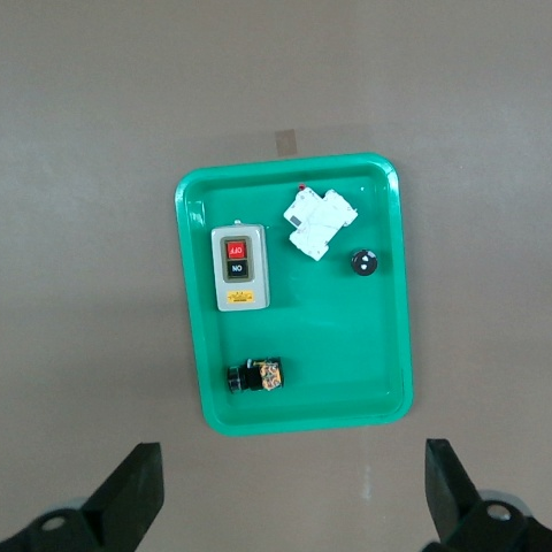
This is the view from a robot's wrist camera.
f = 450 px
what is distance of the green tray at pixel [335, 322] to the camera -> About 0.568 m
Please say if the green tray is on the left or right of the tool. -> Right
